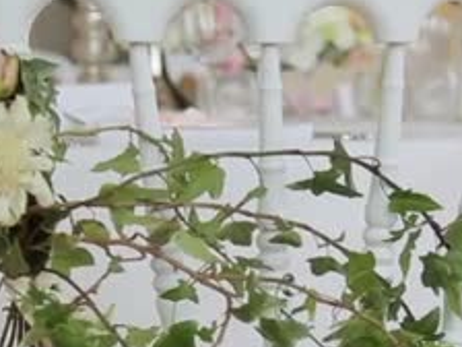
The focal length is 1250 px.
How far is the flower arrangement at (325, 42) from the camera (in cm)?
175.6
